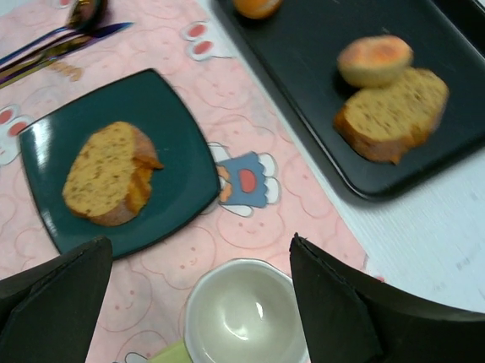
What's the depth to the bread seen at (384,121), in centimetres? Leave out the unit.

33.0

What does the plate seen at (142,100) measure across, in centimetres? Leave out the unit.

18.7

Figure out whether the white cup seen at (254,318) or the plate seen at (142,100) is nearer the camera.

white cup

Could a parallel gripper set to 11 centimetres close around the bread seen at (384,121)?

Yes.

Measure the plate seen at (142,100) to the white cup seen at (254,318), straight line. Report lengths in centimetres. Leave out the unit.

25.3

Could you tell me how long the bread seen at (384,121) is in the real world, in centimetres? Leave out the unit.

11.2

